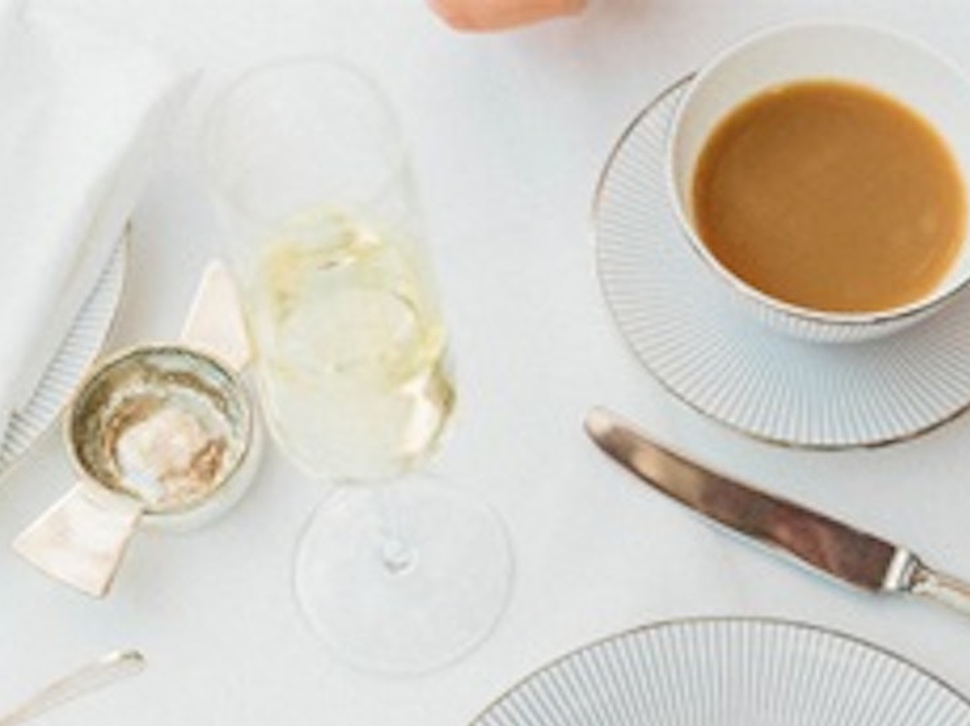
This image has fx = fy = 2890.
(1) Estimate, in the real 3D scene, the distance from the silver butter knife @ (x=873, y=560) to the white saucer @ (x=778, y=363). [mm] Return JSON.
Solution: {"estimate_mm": 79}
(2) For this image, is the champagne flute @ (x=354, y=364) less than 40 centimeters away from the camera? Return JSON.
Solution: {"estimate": false}
